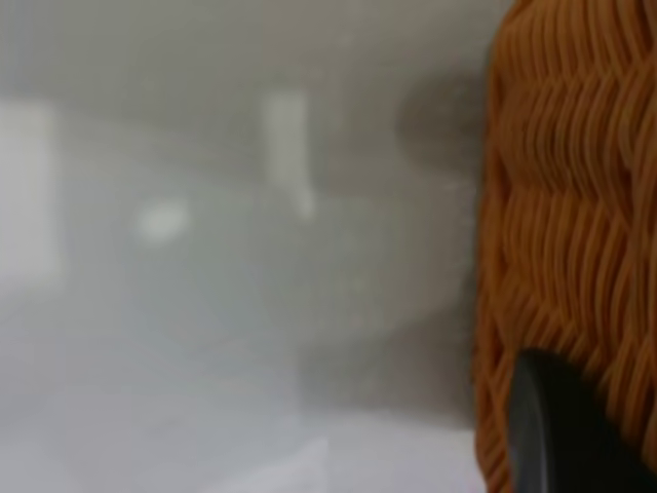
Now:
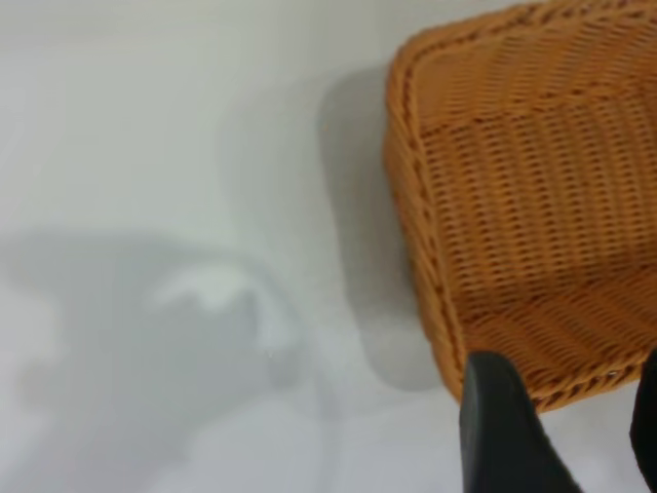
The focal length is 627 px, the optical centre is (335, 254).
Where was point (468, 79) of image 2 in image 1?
out of view
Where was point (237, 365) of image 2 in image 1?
[184, 414]
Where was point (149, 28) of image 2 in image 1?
out of view
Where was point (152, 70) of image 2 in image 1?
out of view
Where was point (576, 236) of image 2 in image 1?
out of view
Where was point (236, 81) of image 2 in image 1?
out of view
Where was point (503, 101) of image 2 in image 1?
out of view
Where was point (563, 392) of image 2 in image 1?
out of view
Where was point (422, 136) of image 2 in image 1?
out of view
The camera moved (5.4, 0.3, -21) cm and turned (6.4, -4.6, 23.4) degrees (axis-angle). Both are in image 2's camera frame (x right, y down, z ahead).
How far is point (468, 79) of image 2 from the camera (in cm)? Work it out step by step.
In image 1: out of view, so can't triangulate
Depth by eye ≈ 36.7 cm
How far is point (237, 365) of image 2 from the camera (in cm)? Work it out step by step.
In image 1: (184, 414)
Lens distortion: small
Corrected for the turn = (184, 414) rotated by (-6.4, 4.6, -23.4) degrees = (322, 526)
Parallax in y = 526 − 365 = 161 px
Pixels from centre = 526 − 254 = 272 px
Depth = (focal length × move down − pixels from centre × move ahead) ÷ parallax = (627 × 0.3 − 272 × (-21)) ÷ 161 = (188.1 − (-5712)) ÷ 161 = 5900.1 ÷ 161 = 36.6 cm
